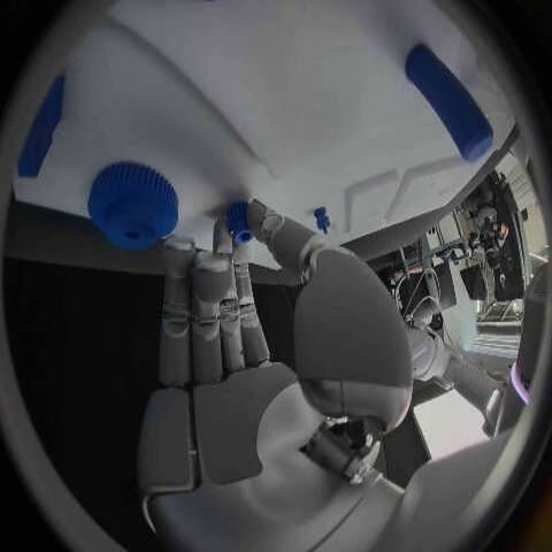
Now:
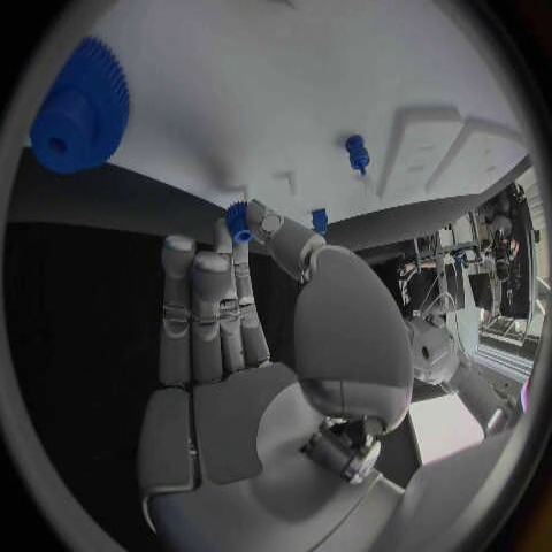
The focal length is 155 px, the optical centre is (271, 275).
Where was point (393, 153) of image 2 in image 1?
[350, 210]
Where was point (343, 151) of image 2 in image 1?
[313, 216]
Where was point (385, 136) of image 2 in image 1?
[342, 201]
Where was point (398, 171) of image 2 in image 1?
[358, 217]
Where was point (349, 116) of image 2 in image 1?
[313, 200]
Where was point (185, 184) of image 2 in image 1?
[204, 246]
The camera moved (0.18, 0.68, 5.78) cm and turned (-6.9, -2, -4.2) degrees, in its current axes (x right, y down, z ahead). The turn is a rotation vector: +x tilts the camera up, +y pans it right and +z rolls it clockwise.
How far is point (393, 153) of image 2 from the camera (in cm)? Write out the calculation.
Same point in image 1: (350, 210)
Lens distortion: too large to triangulate
Estimated depth: about 8.3 cm
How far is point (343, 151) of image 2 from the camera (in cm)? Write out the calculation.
Same point in image 1: (313, 216)
Lens distortion: too large to triangulate
Estimated depth: about 9.4 cm
